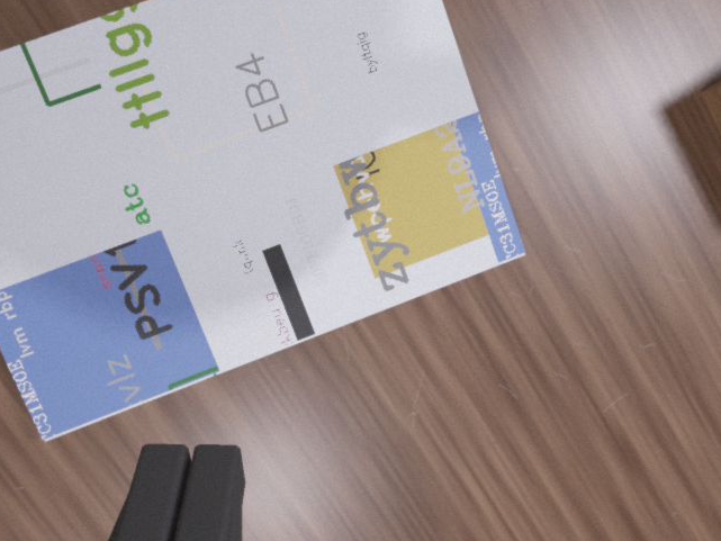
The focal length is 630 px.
- range to the book located at (x=217, y=180) (cm): 21
- the spot at (x=468, y=2) to the book located at (x=217, y=180) straight line (cm): 11
- the spot at (x=27, y=60) z distance from camera (cm): 20
- camera-to-spot at (x=232, y=123) distance (cm): 21
- the spot at (x=424, y=263) distance from lens (cm): 22
